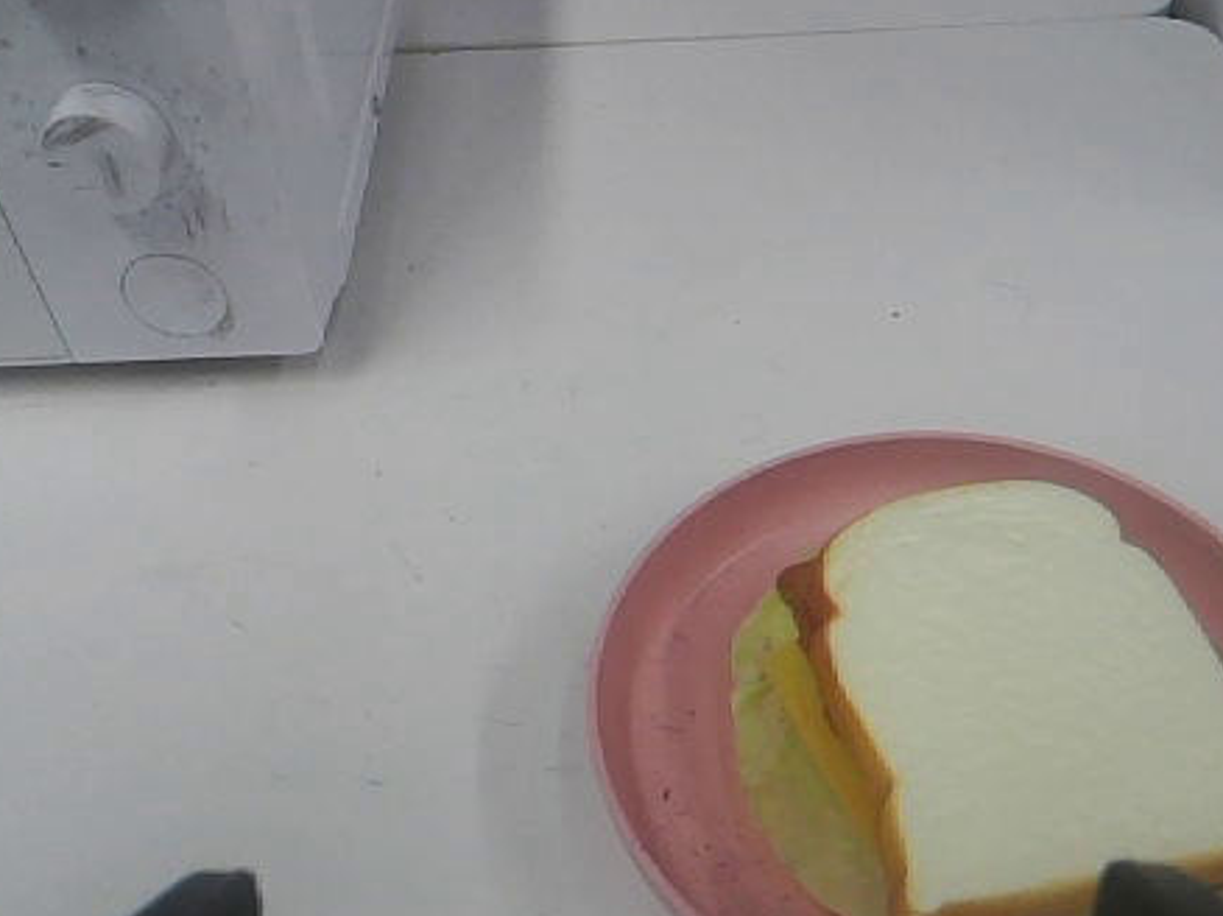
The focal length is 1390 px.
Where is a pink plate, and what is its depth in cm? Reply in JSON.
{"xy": [663, 735], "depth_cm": 41.3}
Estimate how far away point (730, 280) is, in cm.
56.8
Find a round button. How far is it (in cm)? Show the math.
Pixel: (174, 294)
Opposite edges: (124, 296), (227, 296)
Span in the image = 227 - 124 = 103 px
True span ≈ 3.6 cm
Depth = focal length · true span / span in the image = 1390 · 3.6 / 103 = 48.6 cm
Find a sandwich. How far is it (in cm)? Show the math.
Pixel: (987, 702)
Opposite edges: (811, 891), (1199, 627)
Span in the image = √((1199 - 811)² + (891 - 627)²) = 469 px
True span ≈ 12.6 cm
Depth = focal length · true span / span in the image = 1390 · 12.6 / 469 = 37.3 cm
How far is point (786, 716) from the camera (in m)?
0.394
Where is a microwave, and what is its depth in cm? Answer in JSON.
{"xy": [32, 177], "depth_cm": 46.0}
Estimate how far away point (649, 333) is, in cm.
54.7
